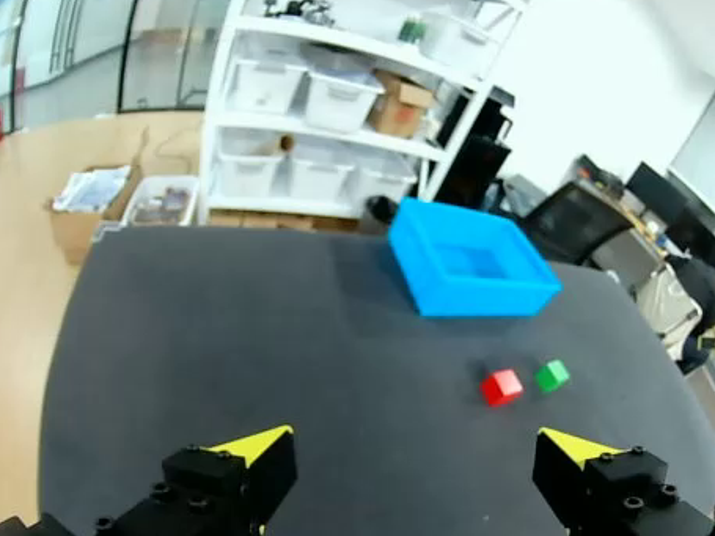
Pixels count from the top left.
> Find how much deeper the point at (550, 104) is than the point at (263, 334) in this image. In centimetres, please. Digits only.
163.9
> What distance separates the point at (225, 238) from the camera in centimetres? Digits only.
39.4
> The point at (236, 282) and the point at (527, 503): which one is nearer to the camera?
point at (527, 503)
> Work out how far the point at (168, 123) is from the camera's viewpoint. In centimetres, please. Digits only.
231.6
